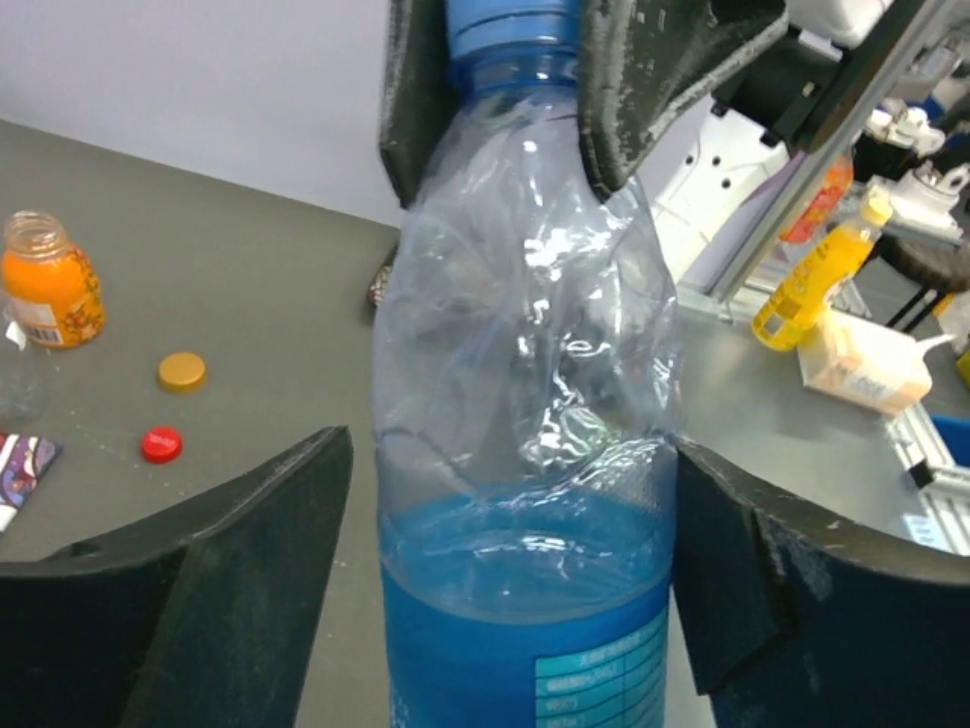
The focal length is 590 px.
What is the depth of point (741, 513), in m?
0.09
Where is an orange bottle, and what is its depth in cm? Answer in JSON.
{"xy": [52, 284], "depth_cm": 48.1}
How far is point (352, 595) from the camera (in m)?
0.46
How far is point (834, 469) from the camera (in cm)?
70.1
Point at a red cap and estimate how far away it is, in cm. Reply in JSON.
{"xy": [162, 440], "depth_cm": 48.6}
